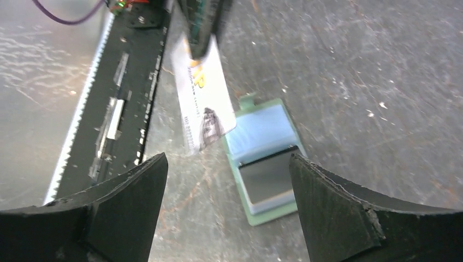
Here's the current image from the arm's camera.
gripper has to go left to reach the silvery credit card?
yes
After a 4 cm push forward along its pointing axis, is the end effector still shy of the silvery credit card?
no
